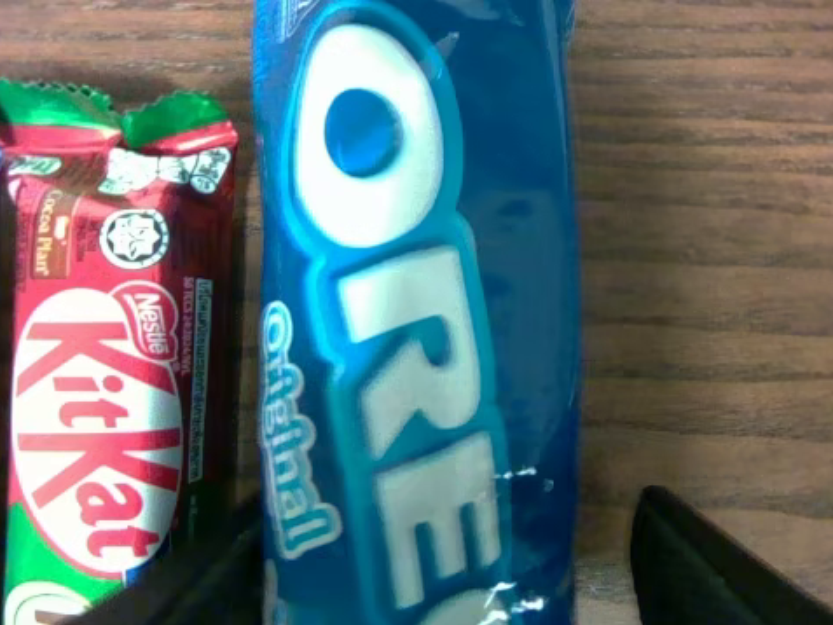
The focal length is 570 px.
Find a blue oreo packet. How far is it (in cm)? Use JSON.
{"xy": [423, 269], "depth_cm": 6.8}
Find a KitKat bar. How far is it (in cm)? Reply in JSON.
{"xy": [119, 177], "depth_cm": 8.6}
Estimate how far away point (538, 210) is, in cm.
7.2
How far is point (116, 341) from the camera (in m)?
0.08
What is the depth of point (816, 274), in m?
0.11
